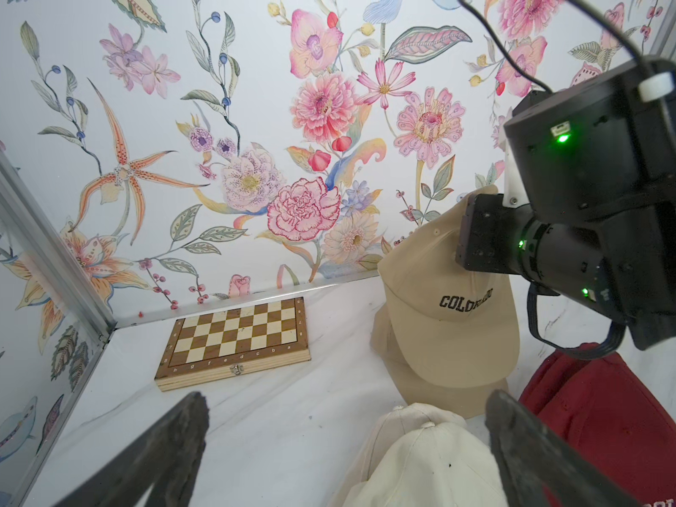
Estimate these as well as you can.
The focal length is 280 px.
**Question:** What is the lateral distance, with direction, from the gripper tips to the folded wooden chessboard @ column 236, row 343?
**Answer:** Roughly 18.9 cm to the left.

**Question:** For the cream cap @ column 425, row 464, what's the left/right correction for the gripper?
**Answer:** 6.9 cm to the right to line up with the cream cap @ column 425, row 464.

**Question:** Left/right offset of the tan cap @ column 442, row 316 with respect to the end effector?
**Answer:** Looks like 11.5 cm to the right.

